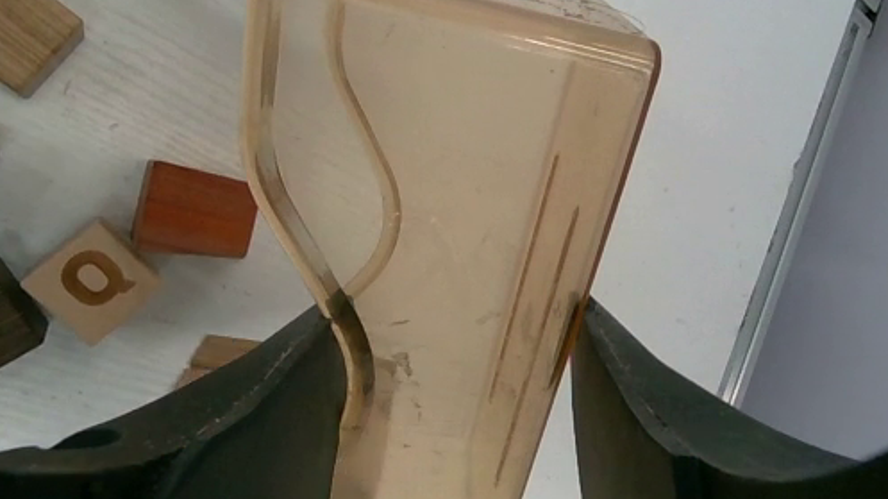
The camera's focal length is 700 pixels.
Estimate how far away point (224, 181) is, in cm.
25.3
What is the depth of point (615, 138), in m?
0.12
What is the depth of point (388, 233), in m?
0.12
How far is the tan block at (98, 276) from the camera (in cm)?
21.4
